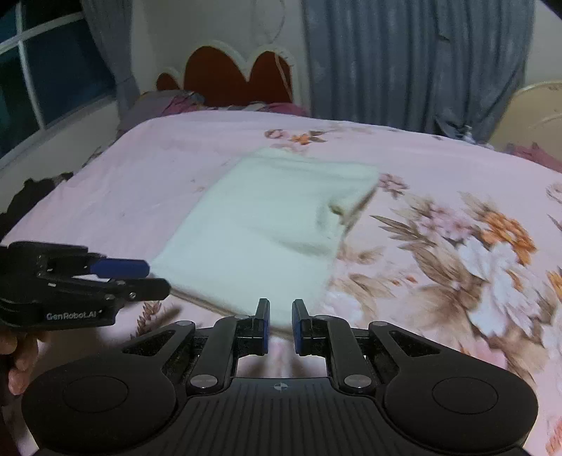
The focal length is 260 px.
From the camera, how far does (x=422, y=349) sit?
0.071 meters

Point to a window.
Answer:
(46, 74)

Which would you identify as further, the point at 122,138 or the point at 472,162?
the point at 122,138

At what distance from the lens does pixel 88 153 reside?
159.0 cm

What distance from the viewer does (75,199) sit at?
41.4 centimetres

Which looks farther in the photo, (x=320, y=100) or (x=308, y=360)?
(x=320, y=100)

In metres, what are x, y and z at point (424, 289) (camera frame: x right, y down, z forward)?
(0.129, 0.042, 0.209)

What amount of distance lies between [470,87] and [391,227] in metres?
1.461

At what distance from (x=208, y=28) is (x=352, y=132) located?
71.10 inches

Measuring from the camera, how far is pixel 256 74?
153.2cm

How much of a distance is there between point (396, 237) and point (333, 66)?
148.0 centimetres

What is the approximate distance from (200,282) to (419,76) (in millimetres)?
1545

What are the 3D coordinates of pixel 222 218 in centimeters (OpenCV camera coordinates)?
(-6.4, -2.7, 27.9)

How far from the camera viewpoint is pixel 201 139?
0.504m

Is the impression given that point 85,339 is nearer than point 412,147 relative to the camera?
Yes

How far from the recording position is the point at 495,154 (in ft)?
1.283

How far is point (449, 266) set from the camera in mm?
221

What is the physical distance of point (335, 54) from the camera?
1221 millimetres
